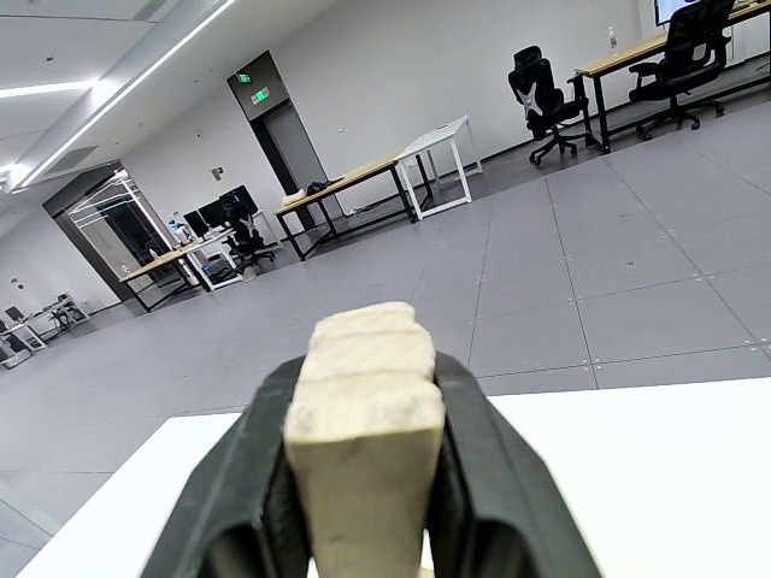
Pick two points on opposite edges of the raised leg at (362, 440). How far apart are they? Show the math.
Real span ≈ 2.5 cm
Opposite edges: (284, 440), (441, 440)
Apparent span = 441 − 284 = 157 px
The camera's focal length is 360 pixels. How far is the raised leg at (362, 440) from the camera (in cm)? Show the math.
Depth = focal length × real span ÷ apparent span = 360 × 2.5 ÷ 157 = 5.7 cm
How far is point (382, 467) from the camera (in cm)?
6.0
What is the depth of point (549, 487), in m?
0.06
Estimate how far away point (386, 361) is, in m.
0.07
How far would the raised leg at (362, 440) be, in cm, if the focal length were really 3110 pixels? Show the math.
Depth = focal length × real span ÷ apparent span = 3110 × 2.5 ÷ 157 = 49.5 cm
